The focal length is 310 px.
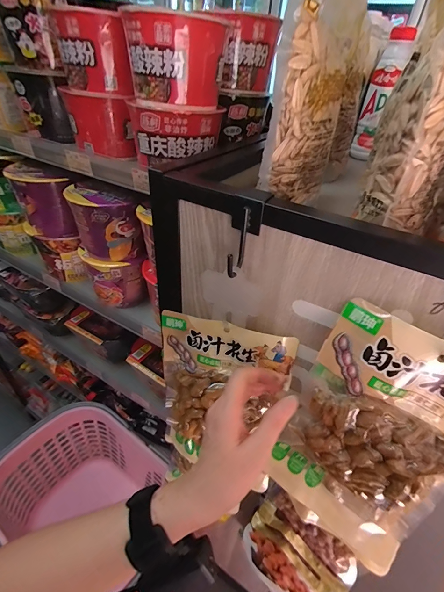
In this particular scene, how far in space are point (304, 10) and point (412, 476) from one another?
37.8 cm

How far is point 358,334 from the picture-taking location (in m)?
0.269

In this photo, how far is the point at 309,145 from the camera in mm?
289

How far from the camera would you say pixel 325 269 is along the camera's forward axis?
0.275 metres

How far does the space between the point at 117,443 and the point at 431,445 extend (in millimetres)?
806

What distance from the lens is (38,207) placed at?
21.11 inches

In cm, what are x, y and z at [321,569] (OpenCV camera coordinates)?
(13.4, 37.0, 41.4)

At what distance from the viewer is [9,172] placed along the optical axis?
1.714ft

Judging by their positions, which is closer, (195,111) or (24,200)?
(195,111)

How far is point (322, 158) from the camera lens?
0.314 meters

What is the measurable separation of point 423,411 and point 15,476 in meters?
0.875

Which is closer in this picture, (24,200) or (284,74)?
(284,74)

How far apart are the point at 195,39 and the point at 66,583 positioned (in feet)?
1.849

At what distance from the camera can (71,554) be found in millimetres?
266

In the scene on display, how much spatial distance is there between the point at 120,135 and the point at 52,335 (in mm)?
618

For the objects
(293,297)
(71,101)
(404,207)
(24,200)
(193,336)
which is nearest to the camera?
(404,207)

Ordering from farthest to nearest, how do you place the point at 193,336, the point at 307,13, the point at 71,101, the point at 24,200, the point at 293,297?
the point at 24,200, the point at 71,101, the point at 193,336, the point at 293,297, the point at 307,13

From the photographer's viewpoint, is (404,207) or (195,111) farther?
(195,111)

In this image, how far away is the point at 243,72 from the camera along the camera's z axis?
1.481 ft

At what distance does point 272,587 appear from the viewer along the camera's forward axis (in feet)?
1.720

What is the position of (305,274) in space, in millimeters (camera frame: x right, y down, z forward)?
(79, -20, 289)

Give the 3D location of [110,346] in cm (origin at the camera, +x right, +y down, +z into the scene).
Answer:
(-26.1, 11.9, 71.7)
